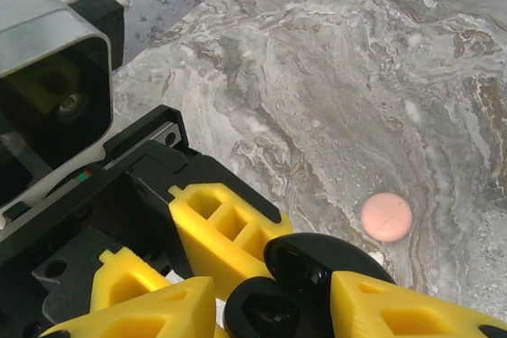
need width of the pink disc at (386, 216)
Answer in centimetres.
4.8

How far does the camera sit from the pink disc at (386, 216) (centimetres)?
34.7

